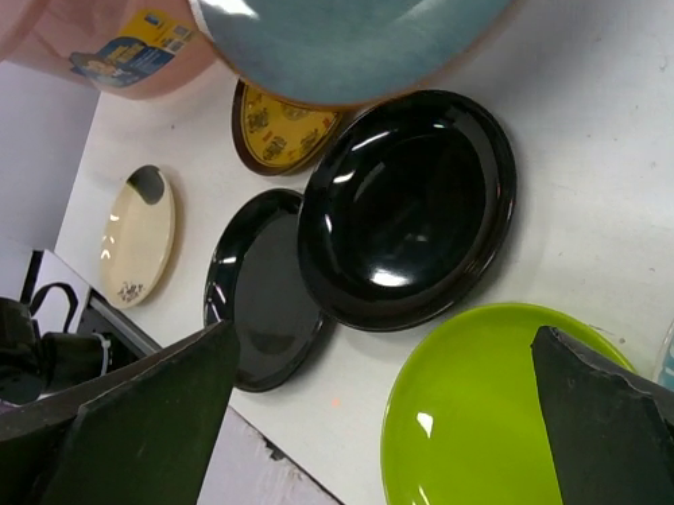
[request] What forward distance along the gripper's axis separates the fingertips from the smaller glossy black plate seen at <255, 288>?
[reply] Approx. 16.9 cm.
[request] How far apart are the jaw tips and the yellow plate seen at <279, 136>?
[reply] Approx. 32.6 cm.
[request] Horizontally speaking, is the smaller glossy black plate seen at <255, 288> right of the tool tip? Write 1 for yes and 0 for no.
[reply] 0
